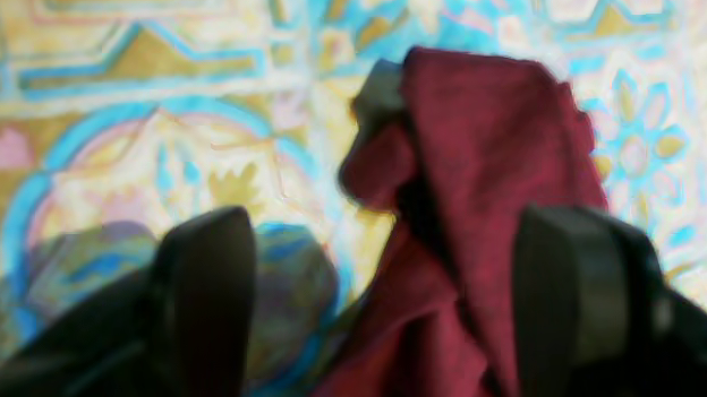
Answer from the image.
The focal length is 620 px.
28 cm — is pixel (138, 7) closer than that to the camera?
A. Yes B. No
A
